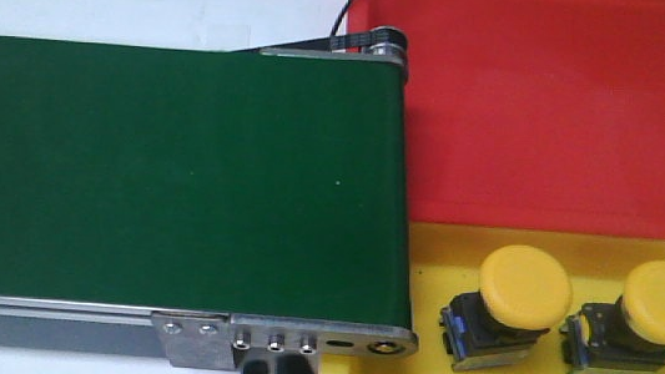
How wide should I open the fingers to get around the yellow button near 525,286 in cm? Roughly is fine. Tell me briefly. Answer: In reality, the yellow button near 525,286 is 4 centimeters wide.
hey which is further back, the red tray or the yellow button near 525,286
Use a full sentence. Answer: Of the two, the red tray and the yellow button near 525,286, the farther is the red tray.
